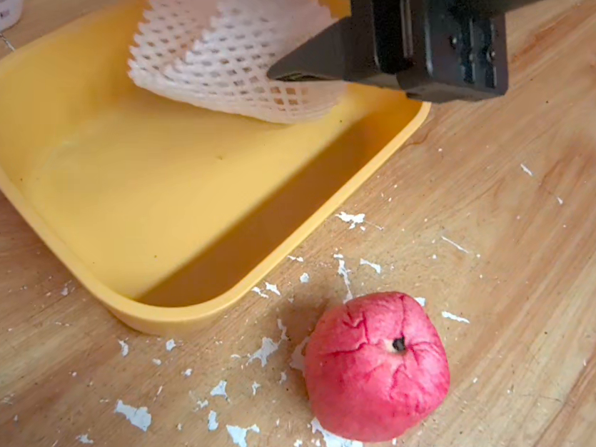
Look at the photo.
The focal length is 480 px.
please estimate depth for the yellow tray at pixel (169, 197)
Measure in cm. 29.4 centimeters
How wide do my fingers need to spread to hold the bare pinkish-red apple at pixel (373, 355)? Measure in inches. 2.6 inches
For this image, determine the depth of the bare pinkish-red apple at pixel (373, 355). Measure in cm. 21.3 centimeters
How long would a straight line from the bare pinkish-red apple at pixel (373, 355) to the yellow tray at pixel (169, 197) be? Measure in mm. 153 millimeters
